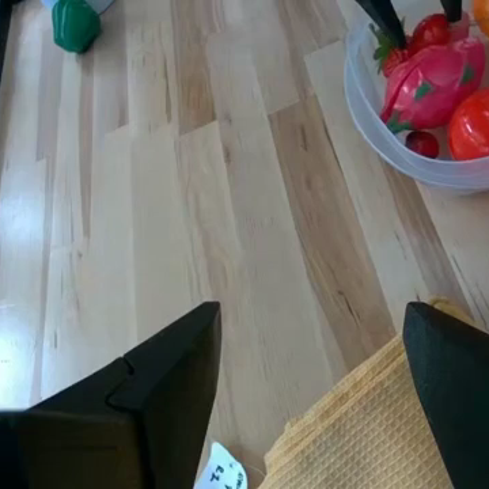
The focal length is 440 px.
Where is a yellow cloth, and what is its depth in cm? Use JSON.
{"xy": [357, 443], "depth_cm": 21.4}
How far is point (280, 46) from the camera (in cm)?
40.6
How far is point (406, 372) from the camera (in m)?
0.215
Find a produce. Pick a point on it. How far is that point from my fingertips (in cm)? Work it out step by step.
Where the fingertips would meet: pixel (322, 325), depth ≈ 11.0 cm
Produce: pixel (433, 80), depth ≈ 27.6 cm
Ahead = object depth - fingertip depth = 27.6 - 11.0 = 16.6 cm
Right of the fingertips ≈ 8.6 cm
Down from the fingertips ≈ -12.5 cm
Distance = sqrt(ahead^2 + right^2 + down^2) = sqrt(16.6^2 + 8.6^2 + (-12.5)^2) = 22.5 cm
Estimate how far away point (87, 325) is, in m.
0.349
